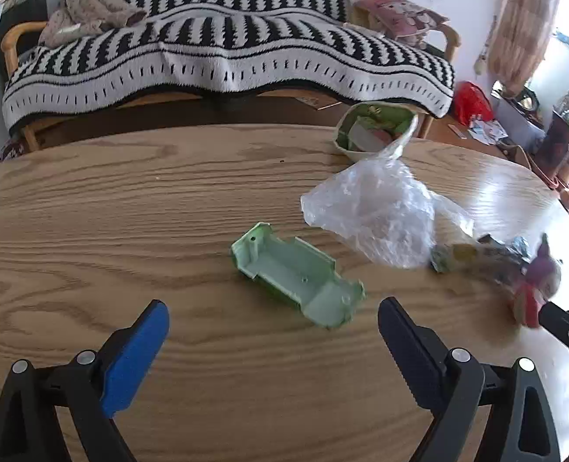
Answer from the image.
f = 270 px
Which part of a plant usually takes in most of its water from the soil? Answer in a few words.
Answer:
The roots
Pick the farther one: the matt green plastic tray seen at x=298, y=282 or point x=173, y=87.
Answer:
Point x=173, y=87.
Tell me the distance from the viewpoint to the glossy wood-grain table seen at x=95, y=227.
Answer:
17.3 cm.
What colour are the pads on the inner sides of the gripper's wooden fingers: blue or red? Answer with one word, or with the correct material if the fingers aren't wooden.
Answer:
Plastic
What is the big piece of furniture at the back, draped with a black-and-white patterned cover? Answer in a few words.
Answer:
A sofa or couch
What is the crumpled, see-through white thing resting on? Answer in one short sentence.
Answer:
It is resting on the wooden table.
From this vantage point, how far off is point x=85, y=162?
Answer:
21.6 cm.
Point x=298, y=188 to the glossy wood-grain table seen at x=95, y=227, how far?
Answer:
17.4 cm.
